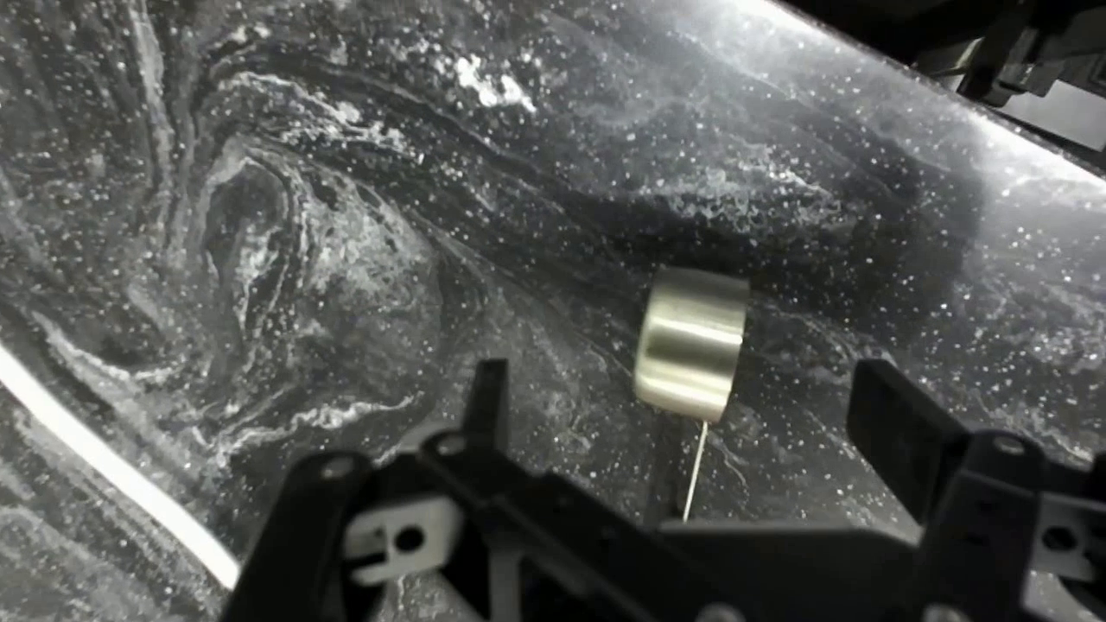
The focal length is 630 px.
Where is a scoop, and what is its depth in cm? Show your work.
Position in the image: (690, 345)
Edge pixels: (634, 381), (726, 402)
Apparent size = sqrt((726 - 634)**2 + (402 - 381)**2) = 94 px
Real size ~ 2.5 cm
Depth = focal length * real size / apparent size = 630 * 2.5 / 94 = 16.8 cm
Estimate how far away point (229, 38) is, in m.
0.21
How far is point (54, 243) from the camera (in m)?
0.25
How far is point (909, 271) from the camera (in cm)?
18.4
